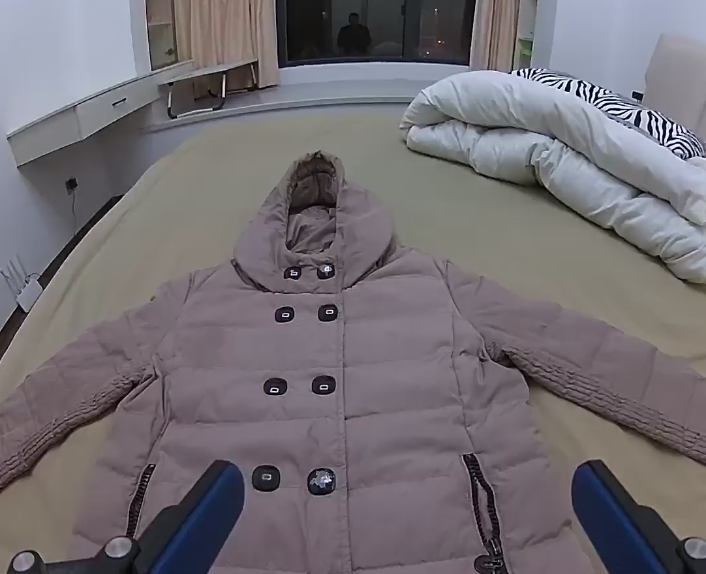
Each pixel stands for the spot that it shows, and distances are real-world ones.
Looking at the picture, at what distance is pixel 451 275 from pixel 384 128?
967mm

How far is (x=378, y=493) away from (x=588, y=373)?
27.7cm

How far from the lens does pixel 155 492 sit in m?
0.310

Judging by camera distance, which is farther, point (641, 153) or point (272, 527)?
point (641, 153)

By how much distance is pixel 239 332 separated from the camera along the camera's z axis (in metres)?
0.493

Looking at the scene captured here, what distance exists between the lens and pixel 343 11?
2.662 m

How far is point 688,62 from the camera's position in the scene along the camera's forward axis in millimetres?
1112

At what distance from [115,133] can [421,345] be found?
2.573 metres

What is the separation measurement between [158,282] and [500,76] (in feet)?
3.053

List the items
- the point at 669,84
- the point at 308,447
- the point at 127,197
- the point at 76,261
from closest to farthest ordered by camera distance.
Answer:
the point at 308,447, the point at 76,261, the point at 127,197, the point at 669,84

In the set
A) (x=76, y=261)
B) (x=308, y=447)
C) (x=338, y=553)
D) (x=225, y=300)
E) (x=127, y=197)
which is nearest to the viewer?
(x=338, y=553)

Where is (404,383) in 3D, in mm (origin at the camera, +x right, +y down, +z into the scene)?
(53, 100, 407)

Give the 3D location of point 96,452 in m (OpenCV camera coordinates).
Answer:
(-0.298, 0.169, 0.359)

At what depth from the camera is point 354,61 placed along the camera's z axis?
114.12 inches

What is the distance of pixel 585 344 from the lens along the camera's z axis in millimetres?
437

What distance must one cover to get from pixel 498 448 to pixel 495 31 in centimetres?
323.9

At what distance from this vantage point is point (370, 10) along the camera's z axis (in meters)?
2.673

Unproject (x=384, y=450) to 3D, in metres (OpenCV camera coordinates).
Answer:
(0.027, 0.147, 0.343)

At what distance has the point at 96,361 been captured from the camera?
0.459 meters

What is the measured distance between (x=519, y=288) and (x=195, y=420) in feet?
1.558

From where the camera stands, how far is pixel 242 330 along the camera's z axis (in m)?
0.495

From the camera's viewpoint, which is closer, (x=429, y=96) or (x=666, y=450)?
(x=666, y=450)

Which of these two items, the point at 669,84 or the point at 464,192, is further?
the point at 669,84
